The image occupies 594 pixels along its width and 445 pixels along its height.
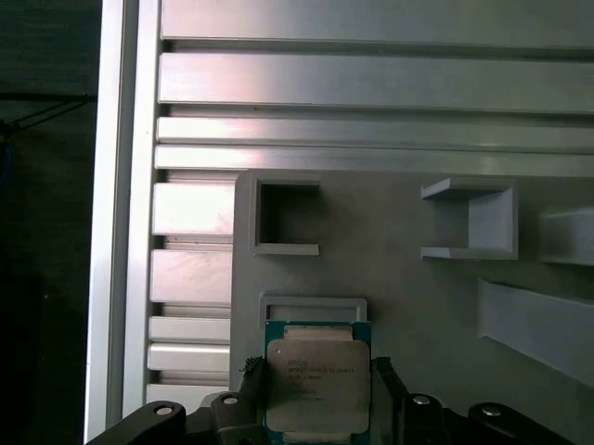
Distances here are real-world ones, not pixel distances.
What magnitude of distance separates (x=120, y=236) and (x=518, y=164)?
0.794ft

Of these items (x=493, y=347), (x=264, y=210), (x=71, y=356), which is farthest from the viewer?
(x=71, y=356)

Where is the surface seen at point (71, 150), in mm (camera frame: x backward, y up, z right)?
(-1085, 225, -667)

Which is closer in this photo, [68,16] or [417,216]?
[417,216]

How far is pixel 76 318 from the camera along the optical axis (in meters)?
1.05

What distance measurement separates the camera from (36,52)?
1.10 m

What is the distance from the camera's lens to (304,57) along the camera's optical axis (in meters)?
0.22

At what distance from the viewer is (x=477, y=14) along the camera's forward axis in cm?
22.0

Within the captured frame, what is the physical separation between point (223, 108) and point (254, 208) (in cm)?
8.4

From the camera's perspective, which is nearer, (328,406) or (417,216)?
(328,406)

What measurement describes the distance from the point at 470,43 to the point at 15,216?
1270mm

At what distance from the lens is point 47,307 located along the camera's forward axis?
105.8 centimetres

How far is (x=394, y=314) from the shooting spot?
20.9cm

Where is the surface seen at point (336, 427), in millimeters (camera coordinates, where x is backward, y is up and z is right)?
(-148, -82, 17)

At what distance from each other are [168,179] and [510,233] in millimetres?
189

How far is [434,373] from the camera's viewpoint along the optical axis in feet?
0.68

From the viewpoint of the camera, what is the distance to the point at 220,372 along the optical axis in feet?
0.71

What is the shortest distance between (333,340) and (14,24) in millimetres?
1449

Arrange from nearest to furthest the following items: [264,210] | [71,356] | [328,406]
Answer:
1. [328,406]
2. [264,210]
3. [71,356]

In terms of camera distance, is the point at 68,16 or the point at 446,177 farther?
the point at 68,16

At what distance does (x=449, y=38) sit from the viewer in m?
0.22

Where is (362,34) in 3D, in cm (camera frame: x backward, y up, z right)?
(-22.1, 11.6, 4.1)

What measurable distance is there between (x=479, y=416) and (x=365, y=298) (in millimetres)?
105
